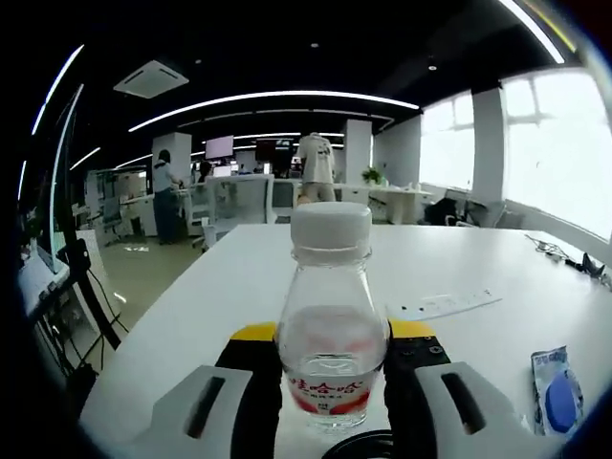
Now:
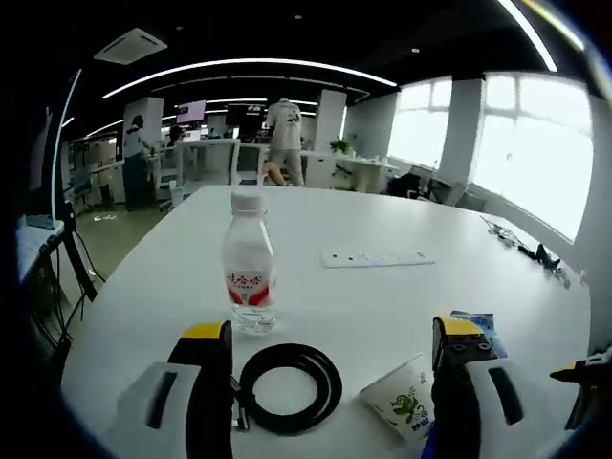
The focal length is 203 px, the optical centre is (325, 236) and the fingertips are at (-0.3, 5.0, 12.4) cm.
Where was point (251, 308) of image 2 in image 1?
[333, 416]
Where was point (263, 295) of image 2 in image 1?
[358, 402]
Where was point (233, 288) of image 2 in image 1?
[302, 396]
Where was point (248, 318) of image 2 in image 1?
[323, 420]
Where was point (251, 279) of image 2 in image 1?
[342, 387]
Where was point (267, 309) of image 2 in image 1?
[357, 414]
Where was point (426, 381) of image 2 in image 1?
out of view
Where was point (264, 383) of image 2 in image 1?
out of view
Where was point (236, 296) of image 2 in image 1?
[308, 406]
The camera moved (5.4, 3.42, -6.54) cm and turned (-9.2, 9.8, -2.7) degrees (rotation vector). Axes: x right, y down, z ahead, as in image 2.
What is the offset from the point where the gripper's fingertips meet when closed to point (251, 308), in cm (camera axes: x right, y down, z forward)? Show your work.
Match in image 1: (333, 416)
Lens distortion: too large to triangulate
Depth by eye ≈ 19.2 cm
Right of the camera ≈ -7.7 cm
Down from the camera ≈ 7.5 cm
Offset = (right, down, depth) − fingertips = (-7.7, 7.5, 19.2) − (-0.3, 5.0, 12.4) = (-7.4, 2.5, 6.8) cm
Would the fingertips close on that exact spot? no
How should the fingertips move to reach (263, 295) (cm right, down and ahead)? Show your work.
Match in image 1: (358, 402)
Lens distortion: too large to triangulate
Depth by eye ≈ 18.8 cm
Right of the camera ≈ -6.1 cm
Down from the camera ≈ 5.8 cm
Offset = (right, down, depth) − fingertips = (-6.1, 5.8, 18.8) − (-0.3, 5.0, 12.4) = (-5.8, 0.8, 6.4) cm
Would the fingertips close on that exact spot? no
